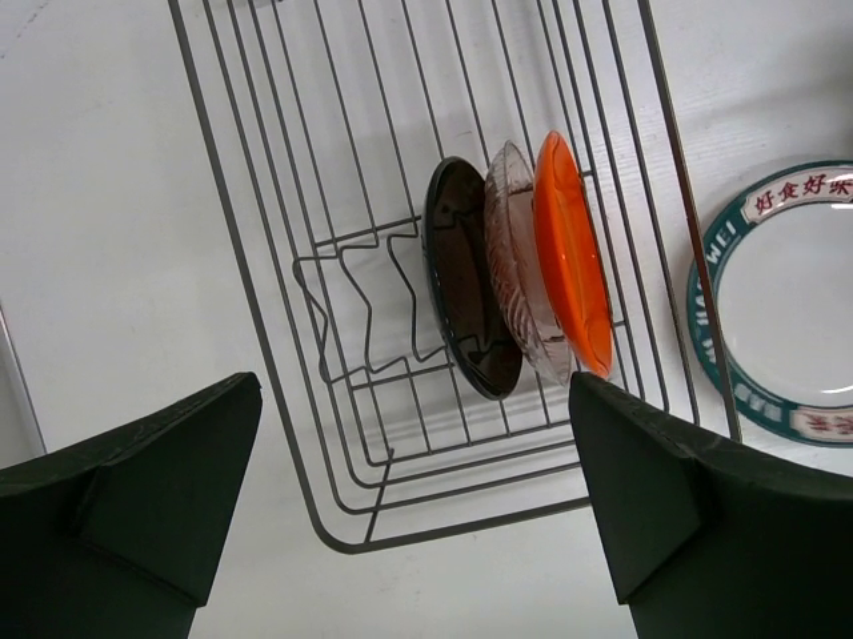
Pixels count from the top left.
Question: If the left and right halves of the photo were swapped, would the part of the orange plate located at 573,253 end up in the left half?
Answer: yes

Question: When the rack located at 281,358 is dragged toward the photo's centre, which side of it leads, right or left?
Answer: right

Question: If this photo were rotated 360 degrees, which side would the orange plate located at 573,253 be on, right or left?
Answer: right

